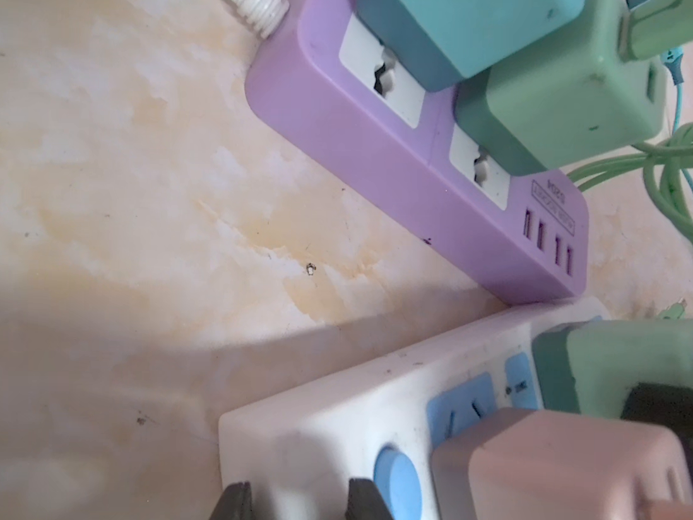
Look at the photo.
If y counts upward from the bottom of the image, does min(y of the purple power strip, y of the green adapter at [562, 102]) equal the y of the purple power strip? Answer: Yes
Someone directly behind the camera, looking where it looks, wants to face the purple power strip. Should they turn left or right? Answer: Right
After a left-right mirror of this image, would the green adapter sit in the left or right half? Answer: Left
